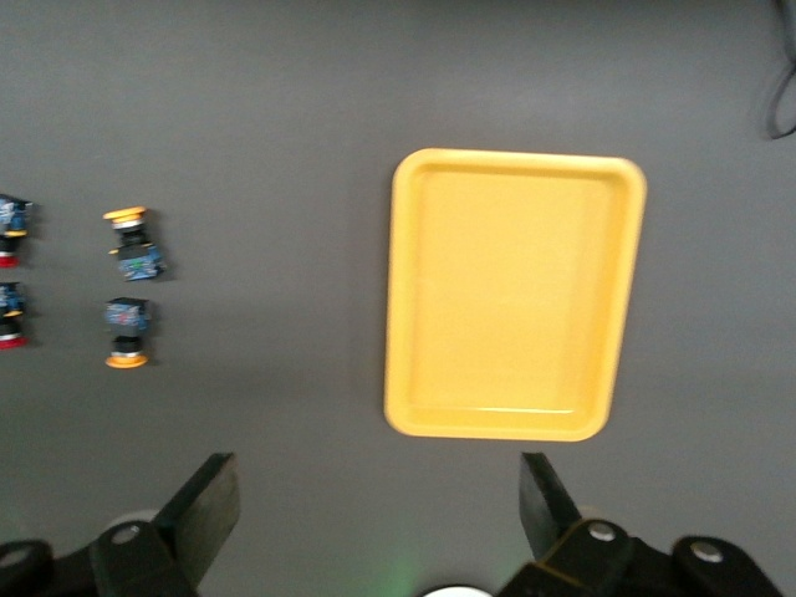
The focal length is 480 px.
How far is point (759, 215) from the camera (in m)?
0.535
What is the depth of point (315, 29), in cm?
49.1
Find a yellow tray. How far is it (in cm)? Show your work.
Pixel: (513, 245)
Edges: (507, 438), (520, 153)
Size in the image = sqrt((520 - 507)**2 + (438 - 153)**2) = 285 px
Real size ~ 33.2 cm
Distance from the camera = focal length * real size / size in the image = 480 * 33.2 / 285 = 55.9 cm
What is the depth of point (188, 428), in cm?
61.6
